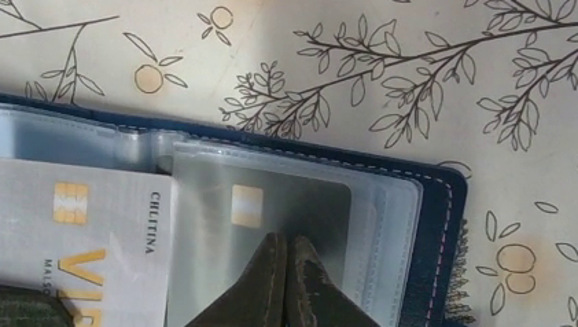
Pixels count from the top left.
Please report the distance between the lens and the gold chip near (253, 201).
[A] 6.2 inches
[B] 3.0 inches
[C] 4.3 inches
[D] 8.9 inches
A
Compute the depth of the surface at (227, 61) in camera coordinates.
[A] 3.3 inches
[B] 21.3 inches
[C] 11.4 inches
[D] 6.1 inches
D
Estimate how far the white card marked VIP near (54, 239) lies from the gold chip near (253, 201) in the physical scene.
[A] 1.4 inches
[B] 0.6 inches
[C] 0.9 inches
[D] 2.1 inches
D
In the actual world, the surface at (139, 241) is how far from the surface at (191, 142)?
[A] 0.7 inches
[B] 1.2 inches
[C] 0.4 inches
B
Let me know the depth of the white card marked VIP near (54, 239).
[A] 13.5 inches
[B] 6.2 inches
[C] 29.5 inches
B
In this image, is the surface at (350, 135) over 8.5 inches away from the camera?
[A] No
[B] Yes
A
Depth estimate for the surface at (191, 142), please.
[A] 9.8 inches
[B] 6.3 inches
B
